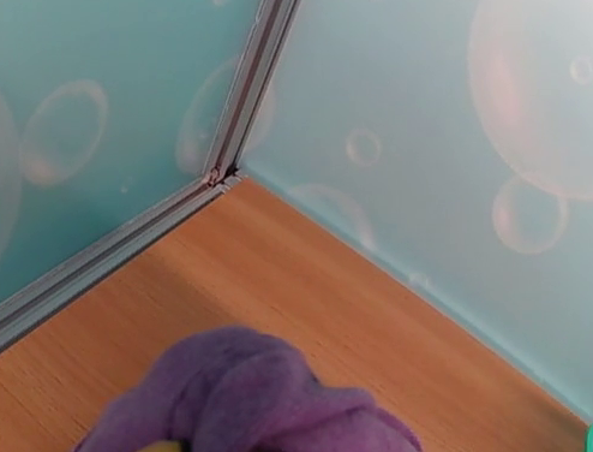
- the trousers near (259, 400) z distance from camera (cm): 8.6
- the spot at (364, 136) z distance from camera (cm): 62.6
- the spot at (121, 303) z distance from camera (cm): 43.9
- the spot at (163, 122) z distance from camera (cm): 52.2
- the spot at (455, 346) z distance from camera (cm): 57.8
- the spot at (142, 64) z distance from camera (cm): 43.0
